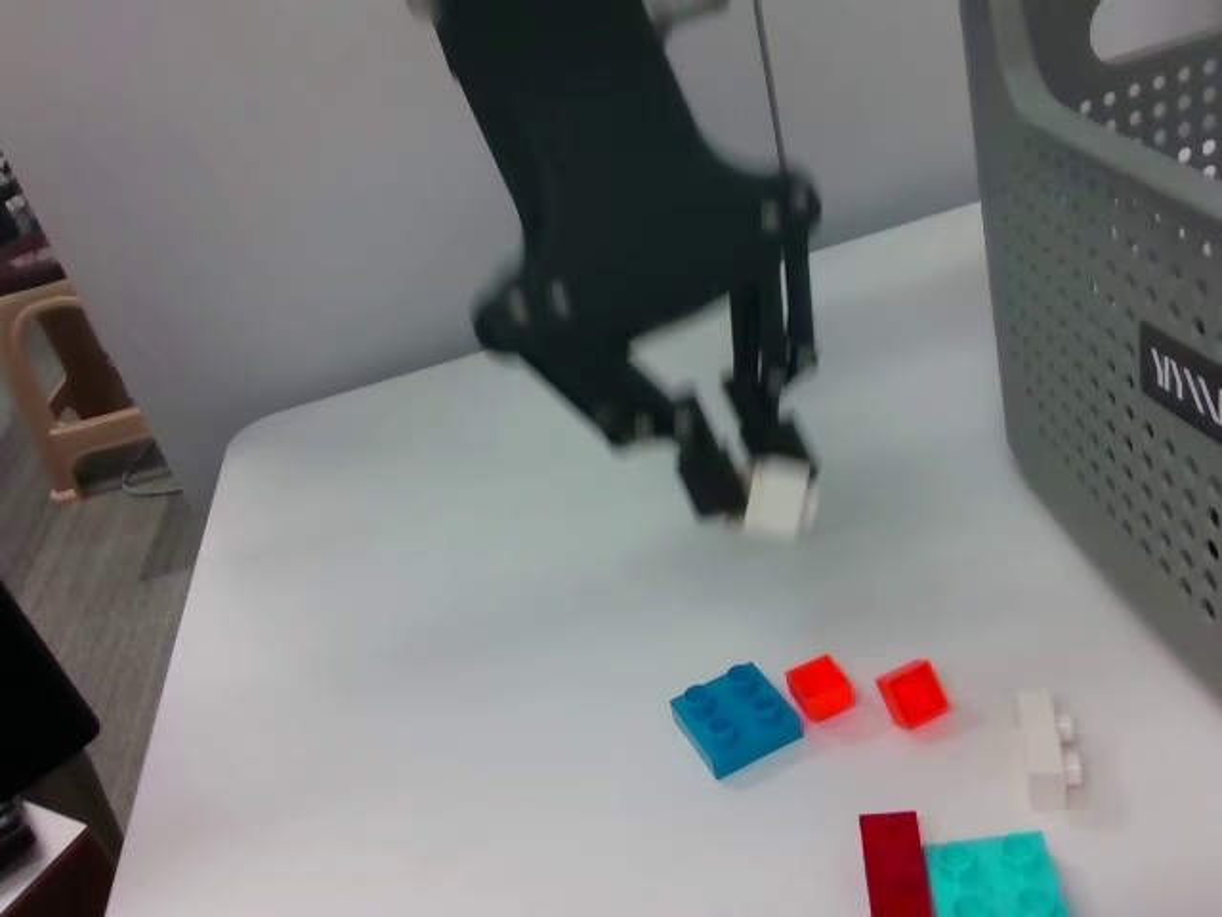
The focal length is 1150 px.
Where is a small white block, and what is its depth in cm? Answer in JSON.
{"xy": [787, 482], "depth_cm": 35.3}
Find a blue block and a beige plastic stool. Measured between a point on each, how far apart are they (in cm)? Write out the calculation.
Blue block: at (736, 717), depth ≈ 36.6 cm
Beige plastic stool: at (90, 390), depth ≈ 234.9 cm
Offset in the image plane ≈ 112.9 cm
Depth offset = 234.9 − 36.6 = 198.3 cm
Distance = √(offset in the image plane² + depth offset²) = √(112.9² + 198.3²) = 228.2 cm
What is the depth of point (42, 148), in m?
0.600
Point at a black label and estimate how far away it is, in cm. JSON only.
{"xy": [1180, 381], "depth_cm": 29.7}
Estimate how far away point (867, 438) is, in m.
0.496
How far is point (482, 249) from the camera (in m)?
0.662
